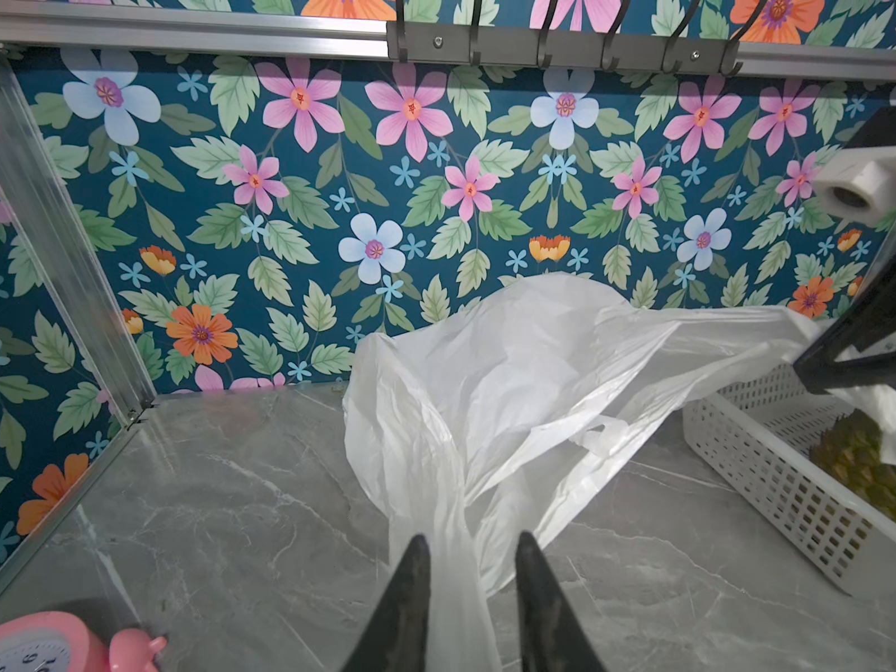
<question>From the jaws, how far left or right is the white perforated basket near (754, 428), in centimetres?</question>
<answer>It's 24.9 centimetres to the right.</answer>
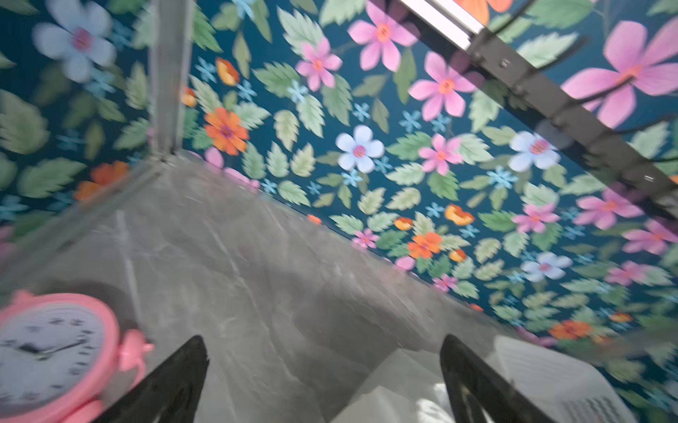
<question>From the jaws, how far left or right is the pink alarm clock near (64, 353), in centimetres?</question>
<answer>It's 24.3 centimetres to the left.</answer>
